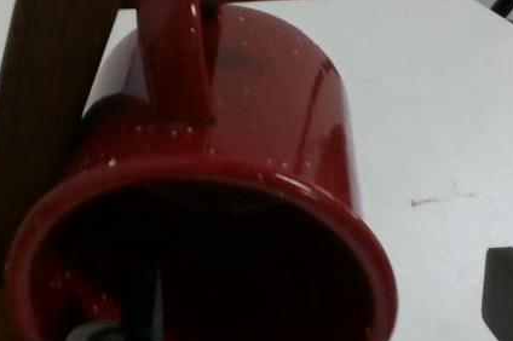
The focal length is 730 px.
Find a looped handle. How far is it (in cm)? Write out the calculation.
Location: (169, 25)
Endpoints: (138, 28), (202, 28)
Size in pixels = 202 − 138 = 64 px
True size ≈ 1.4 cm
Distance = focal length × true size ÷ size in pixels = 730 × 1.4 ÷ 64 = 16.0 cm
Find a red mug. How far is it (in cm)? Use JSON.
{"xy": [211, 171], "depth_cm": 15.6}
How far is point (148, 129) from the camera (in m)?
0.167
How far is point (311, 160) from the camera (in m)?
0.168
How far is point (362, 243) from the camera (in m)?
0.165
